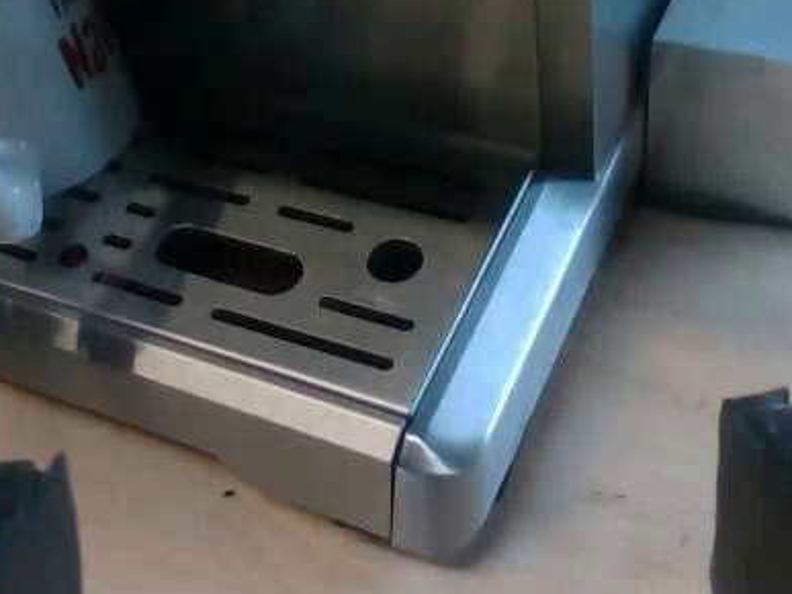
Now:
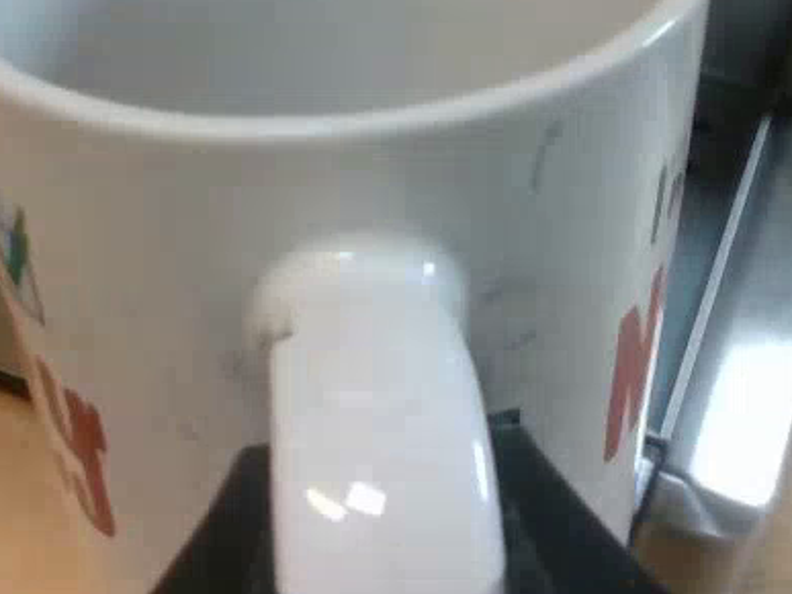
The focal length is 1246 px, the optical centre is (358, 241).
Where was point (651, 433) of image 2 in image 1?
[412, 410]
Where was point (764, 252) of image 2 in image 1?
[519, 277]
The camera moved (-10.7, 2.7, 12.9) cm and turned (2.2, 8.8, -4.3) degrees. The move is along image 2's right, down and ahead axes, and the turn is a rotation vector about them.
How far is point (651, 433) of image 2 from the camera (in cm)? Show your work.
Match in image 1: (412, 410)
Lens distortion: small
With the camera's turn undone = (412, 410) rotated by (-2.2, -8.8, 4.3) degrees = (205, 457)
Parallax in x = 205 - 651 = -446 px
Pixels from centre = 205 - 358 = -153 px
Depth = (focal length * move right - pixels from centre * move ahead) / parallax = (1246 * (-10.7) - (-153) * 12.9) / (-446) = (-13332.2 - (-1973.7)) / (-446) = -11358.5 / (-446) = 25.5 cm
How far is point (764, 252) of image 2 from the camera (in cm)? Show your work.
Match in image 1: (519, 277)
Lens distortion: small
With the camera's turn undone = (519, 277) rotated by (-2.2, -8.8, 4.3) degrees = (322, 329)
Parallax in x = 322 - 764 = -442 px
Pixels from centre = 322 - 358 = -36 px
Depth = (focal length * move right - pixels from centre * move ahead) / parallax = (1246 * (-10.7) - (-36) * 12.9) / (-442) = (-13332.2 - (-464.4)) / (-442) = -12867.8 / (-442) = 29.1 cm
